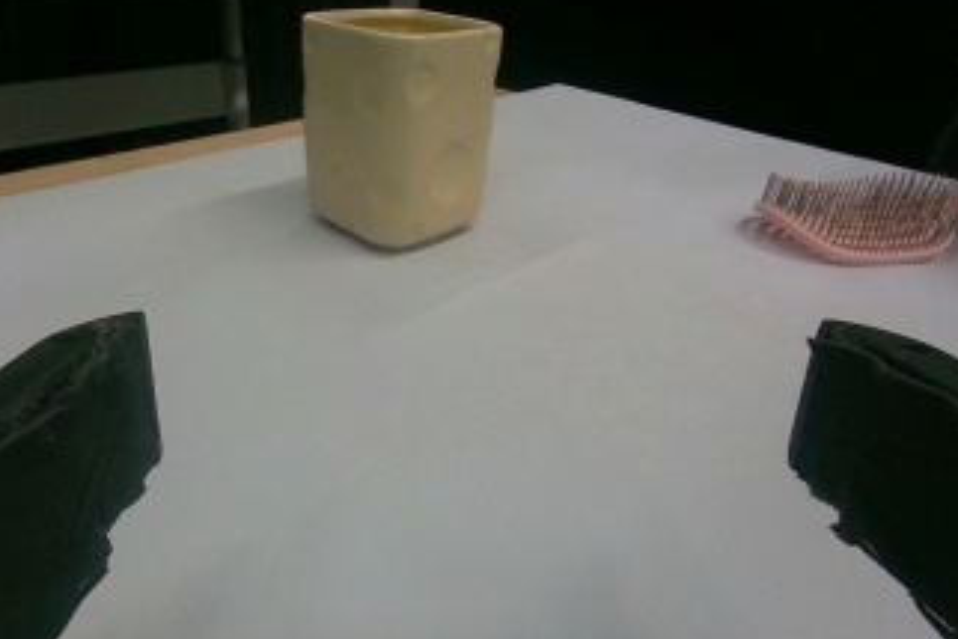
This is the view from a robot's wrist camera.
If the robot visits the cup first and then the pink hairbrush, which way does it travel between them, left or right?
Right
To keep the pink hairbrush from colliding with the cup, which sideways direction in the image should it not be moved, left or right?
Left
To crop the pink hairbrush out of the photo while keeping the cup, which edge should you trim from: bottom or top?
Bottom
If rows were numbered upward starting from the bottom edge, which of the pink hairbrush or the cup would be in a lower-numbered row?
The pink hairbrush
